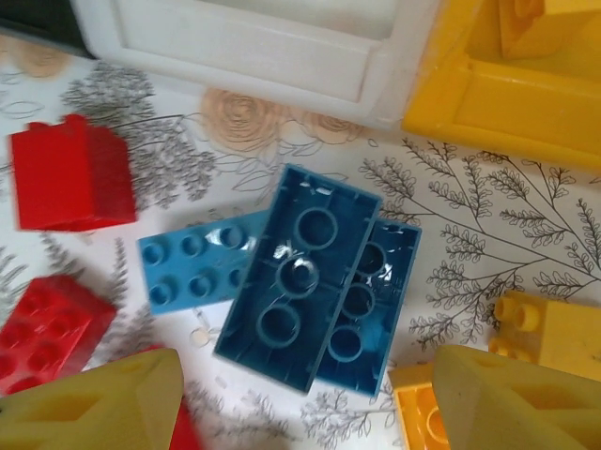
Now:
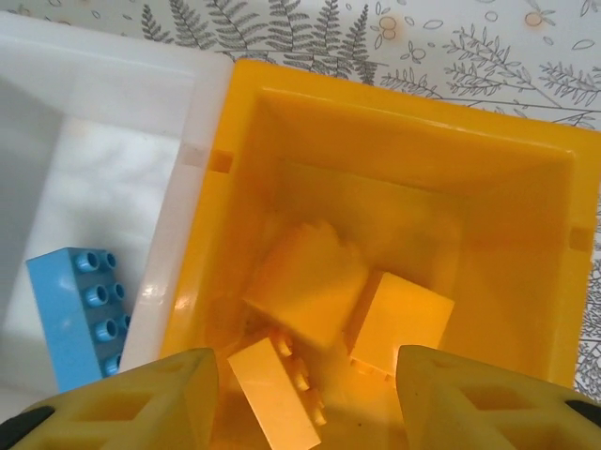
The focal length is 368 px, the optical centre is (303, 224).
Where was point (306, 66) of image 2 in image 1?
out of view
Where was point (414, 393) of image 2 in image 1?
on the gripper
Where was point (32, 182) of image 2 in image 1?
out of view
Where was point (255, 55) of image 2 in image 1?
out of view
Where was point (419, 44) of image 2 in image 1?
out of view
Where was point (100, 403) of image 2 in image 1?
on the gripper
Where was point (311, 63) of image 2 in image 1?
out of view
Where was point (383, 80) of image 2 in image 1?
out of view
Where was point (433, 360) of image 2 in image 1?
on the gripper
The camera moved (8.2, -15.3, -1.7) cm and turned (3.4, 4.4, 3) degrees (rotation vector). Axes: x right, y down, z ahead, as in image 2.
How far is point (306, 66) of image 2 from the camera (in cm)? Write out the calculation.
Match in image 1: out of view, so can't triangulate
Depth by eye ≈ 19.9 cm
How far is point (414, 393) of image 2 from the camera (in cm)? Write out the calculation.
Match in image 1: it moves with the camera, so can't triangulate
Depth by eye ≈ 8.1 cm
